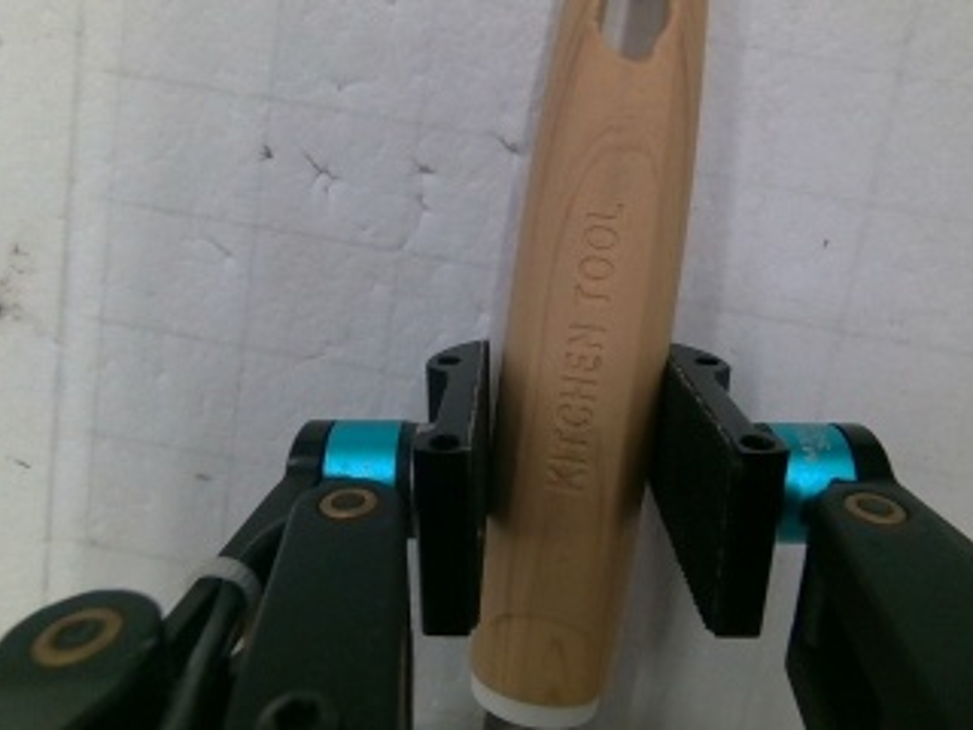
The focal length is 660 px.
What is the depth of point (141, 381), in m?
0.109
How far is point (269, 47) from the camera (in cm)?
10.2
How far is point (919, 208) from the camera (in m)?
0.102
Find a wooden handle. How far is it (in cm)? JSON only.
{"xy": [609, 196], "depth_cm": 7.9}
